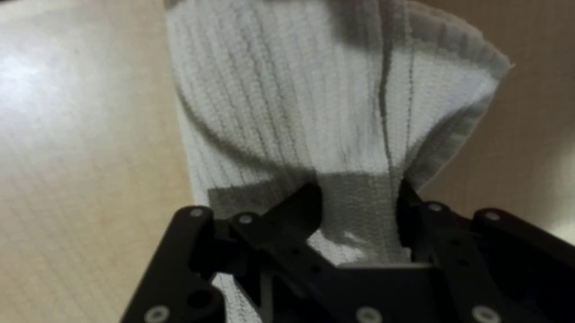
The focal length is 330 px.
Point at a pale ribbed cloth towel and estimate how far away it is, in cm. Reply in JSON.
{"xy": [336, 89], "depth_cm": 12.6}
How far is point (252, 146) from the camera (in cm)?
13.4
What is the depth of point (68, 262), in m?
0.167
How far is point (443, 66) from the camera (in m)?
0.127
